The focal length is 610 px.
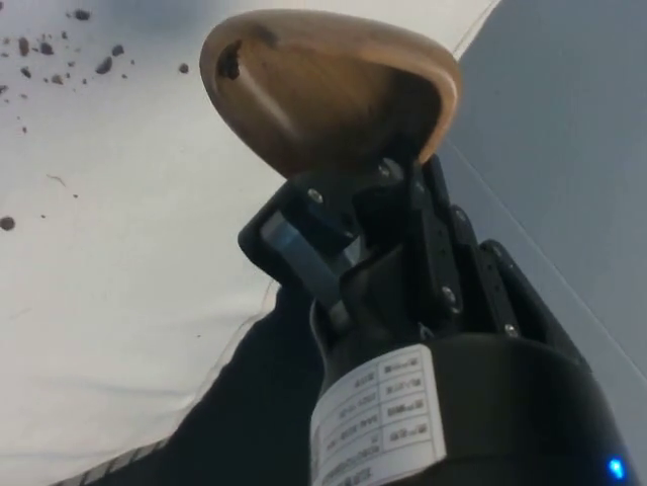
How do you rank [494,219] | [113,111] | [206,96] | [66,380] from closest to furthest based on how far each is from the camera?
[113,111], [206,96], [66,380], [494,219]

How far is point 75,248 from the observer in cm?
37.8

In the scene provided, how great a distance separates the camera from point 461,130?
1.186 metres

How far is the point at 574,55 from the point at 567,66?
20mm

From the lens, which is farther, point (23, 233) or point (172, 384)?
point (172, 384)

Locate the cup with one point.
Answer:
(328, 86)

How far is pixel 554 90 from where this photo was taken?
1037mm

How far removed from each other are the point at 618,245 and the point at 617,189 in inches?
3.74

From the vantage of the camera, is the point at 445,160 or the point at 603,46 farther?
the point at 445,160

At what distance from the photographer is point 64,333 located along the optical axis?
0.465 m

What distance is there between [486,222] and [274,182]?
838 mm

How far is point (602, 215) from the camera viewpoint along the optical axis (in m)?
1.043

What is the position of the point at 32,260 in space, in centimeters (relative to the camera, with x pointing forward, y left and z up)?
(36.4, 17.2, -0.4)

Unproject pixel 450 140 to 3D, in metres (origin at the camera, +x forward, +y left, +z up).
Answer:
(1.210, -0.245, 0.223)

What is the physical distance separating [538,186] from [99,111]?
3.130ft

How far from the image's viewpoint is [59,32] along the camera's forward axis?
24.5 cm

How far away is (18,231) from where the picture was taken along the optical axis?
33.4 centimetres

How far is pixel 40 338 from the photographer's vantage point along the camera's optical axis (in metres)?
0.450
